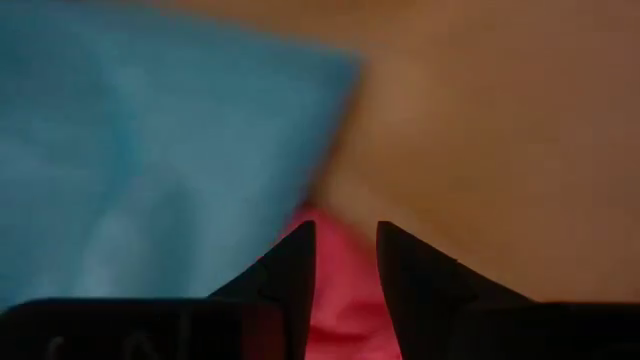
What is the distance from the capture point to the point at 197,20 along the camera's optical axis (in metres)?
0.14

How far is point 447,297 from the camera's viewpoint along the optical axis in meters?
0.06

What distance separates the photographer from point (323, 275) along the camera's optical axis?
0.13 metres

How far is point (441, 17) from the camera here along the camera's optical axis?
10.6 centimetres

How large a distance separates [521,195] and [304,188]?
0.263 feet

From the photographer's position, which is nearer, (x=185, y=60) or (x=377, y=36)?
(x=377, y=36)

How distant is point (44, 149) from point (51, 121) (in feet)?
0.06

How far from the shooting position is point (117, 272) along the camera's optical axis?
174 millimetres

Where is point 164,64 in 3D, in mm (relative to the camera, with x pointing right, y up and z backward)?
(-74, 55, -151)

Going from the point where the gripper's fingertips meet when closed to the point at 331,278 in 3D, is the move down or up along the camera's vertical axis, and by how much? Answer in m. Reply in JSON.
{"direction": "down", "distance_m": 0.020}

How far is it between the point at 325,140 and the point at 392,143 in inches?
1.05

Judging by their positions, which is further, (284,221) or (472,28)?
(284,221)

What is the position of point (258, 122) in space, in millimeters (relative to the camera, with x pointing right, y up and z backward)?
(-27, 26, -139)

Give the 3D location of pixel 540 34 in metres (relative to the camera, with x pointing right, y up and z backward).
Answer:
(0.066, 0.045, -0.097)

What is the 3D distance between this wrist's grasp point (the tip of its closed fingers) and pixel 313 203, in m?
0.03

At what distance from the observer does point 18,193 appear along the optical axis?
0.19 meters

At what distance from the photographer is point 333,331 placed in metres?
0.13

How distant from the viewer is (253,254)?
150mm

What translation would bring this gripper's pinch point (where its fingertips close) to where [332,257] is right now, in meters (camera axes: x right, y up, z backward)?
(-0.006, -0.012, -0.026)

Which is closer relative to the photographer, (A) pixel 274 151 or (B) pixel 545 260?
(B) pixel 545 260

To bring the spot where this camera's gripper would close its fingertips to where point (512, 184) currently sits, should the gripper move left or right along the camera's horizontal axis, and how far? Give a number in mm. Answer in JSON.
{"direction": "right", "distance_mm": 54}

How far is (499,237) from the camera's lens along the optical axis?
0.371ft

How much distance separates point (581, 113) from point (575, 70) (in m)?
0.01

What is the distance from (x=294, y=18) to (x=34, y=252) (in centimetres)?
20.2
